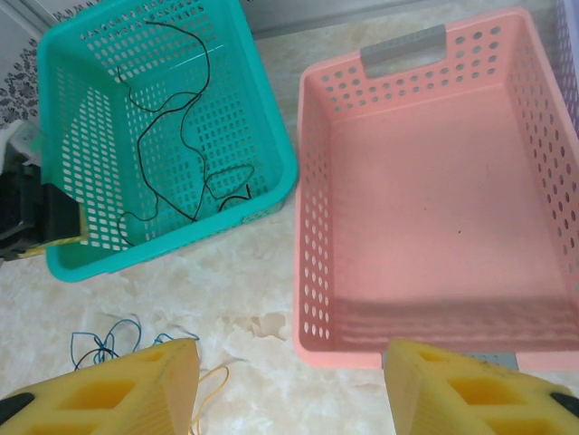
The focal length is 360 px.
[request] Does the end effector have to travel left to line up with the pink basket @ (439,195)?
[reply] No.
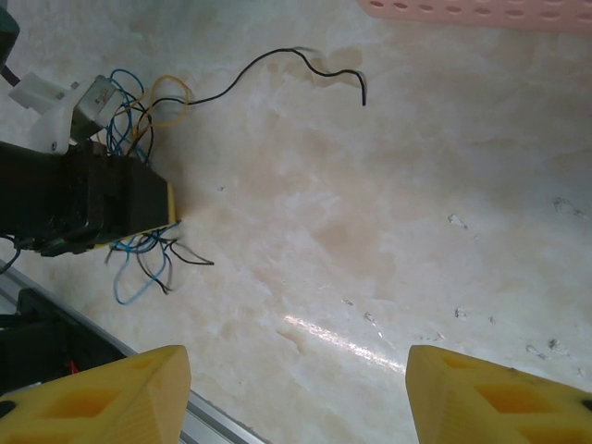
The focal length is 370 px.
[request] Does the end effector have to travel left to line up with the pink basket @ (570,16)?
[reply] No.
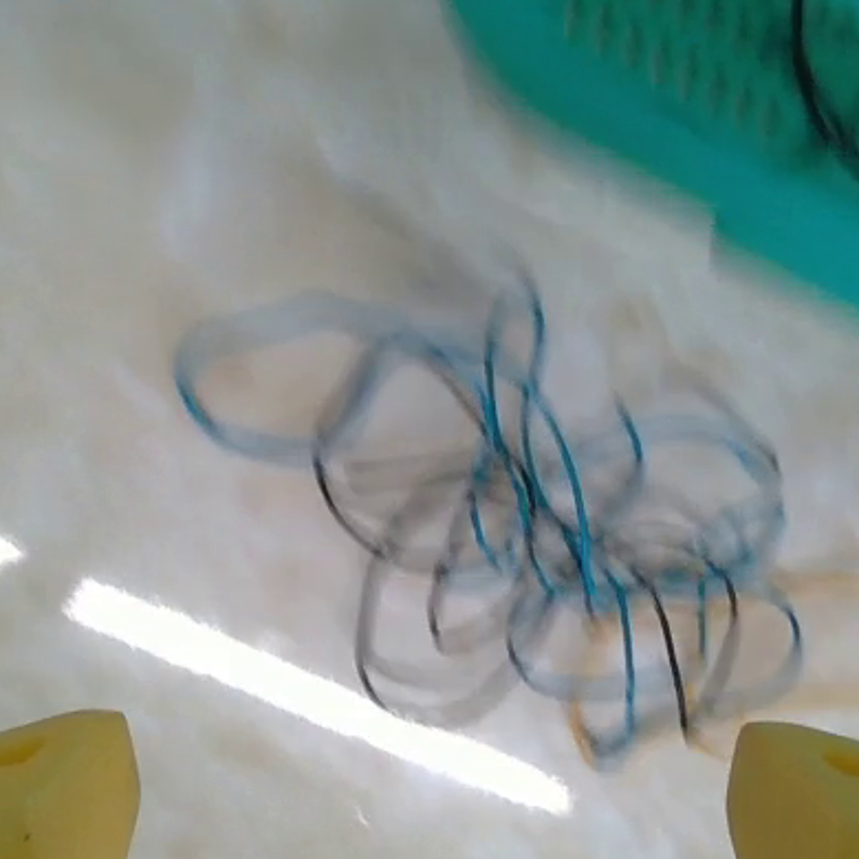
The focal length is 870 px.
[request] Does the end effector have to travel left to line up with the teal basket @ (633,23)?
[reply] No.
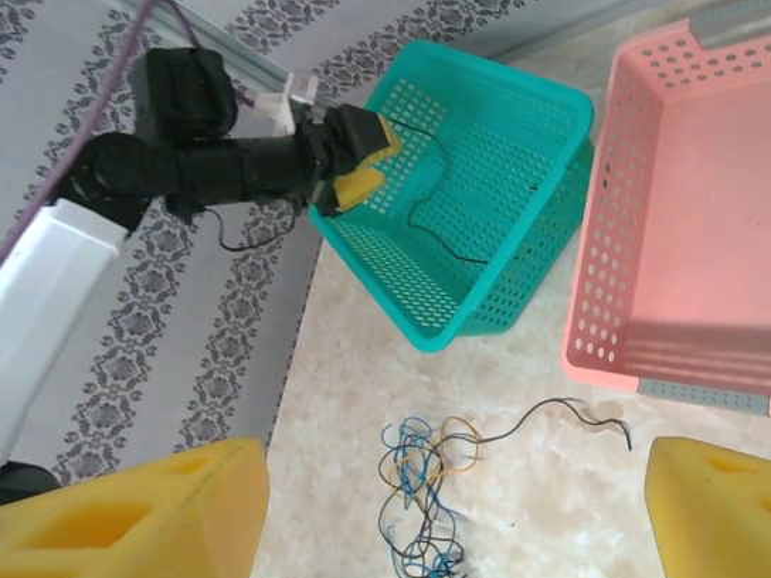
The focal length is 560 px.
[request] Does the end effector have to travel left to line up with the pink basket @ (741,279)?
[reply] No.
